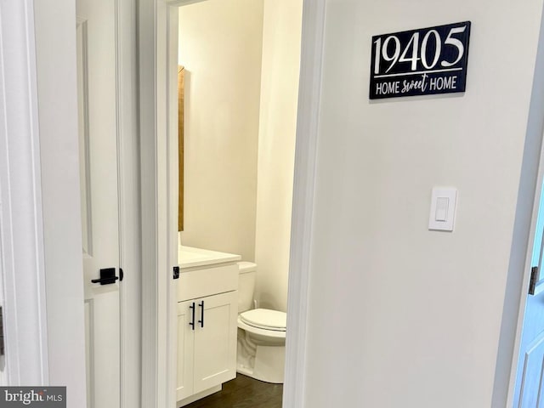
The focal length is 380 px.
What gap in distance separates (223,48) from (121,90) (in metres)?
1.27

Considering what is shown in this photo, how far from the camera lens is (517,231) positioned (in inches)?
39.4

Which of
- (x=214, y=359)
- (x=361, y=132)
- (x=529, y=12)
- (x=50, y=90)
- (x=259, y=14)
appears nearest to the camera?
(x=50, y=90)

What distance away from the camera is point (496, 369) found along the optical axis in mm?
1044

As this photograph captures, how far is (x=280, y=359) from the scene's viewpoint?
2.54 m

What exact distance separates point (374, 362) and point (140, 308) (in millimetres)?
1084

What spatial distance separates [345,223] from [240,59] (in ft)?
6.50

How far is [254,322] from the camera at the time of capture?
2.51 meters

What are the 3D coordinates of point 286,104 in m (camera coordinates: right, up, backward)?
(0.11, 0.74, -2.81)

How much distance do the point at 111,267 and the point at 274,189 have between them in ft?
5.10

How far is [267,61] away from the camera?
2.93m

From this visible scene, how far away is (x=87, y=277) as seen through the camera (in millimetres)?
1522

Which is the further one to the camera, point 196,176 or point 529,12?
point 196,176

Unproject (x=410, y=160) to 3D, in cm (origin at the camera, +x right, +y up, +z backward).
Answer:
(41, 13, -112)

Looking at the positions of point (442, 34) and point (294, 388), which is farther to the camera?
point (294, 388)

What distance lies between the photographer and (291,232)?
1310 millimetres

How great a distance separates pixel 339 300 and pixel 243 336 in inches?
63.7

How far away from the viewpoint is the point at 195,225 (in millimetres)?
2600

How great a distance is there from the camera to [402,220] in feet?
3.75

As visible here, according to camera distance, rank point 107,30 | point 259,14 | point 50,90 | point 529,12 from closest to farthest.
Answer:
point 50,90 < point 529,12 < point 107,30 < point 259,14

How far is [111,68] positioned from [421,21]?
1.18m

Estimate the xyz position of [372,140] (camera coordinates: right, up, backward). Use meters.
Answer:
(0.31, 0.20, -1.18)

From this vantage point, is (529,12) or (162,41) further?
(162,41)
